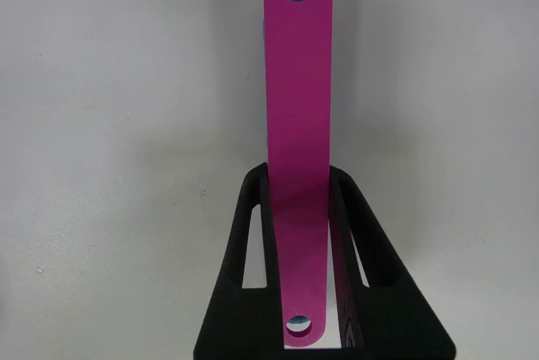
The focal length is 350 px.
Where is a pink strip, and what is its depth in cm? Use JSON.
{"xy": [297, 19], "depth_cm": 9.6}
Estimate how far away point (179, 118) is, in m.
0.13
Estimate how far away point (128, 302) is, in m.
0.14
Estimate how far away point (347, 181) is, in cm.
11.1
